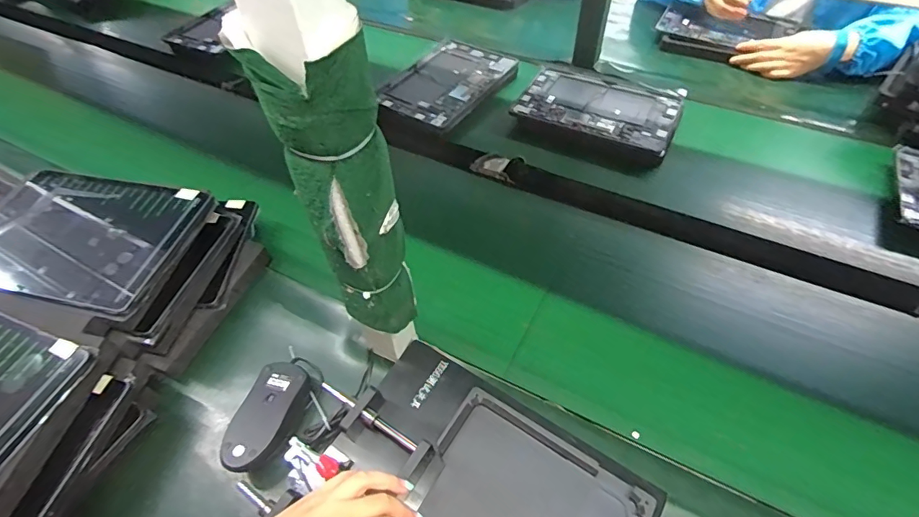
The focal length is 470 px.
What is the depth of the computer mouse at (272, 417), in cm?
48.2
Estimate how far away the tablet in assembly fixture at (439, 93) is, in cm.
85.8
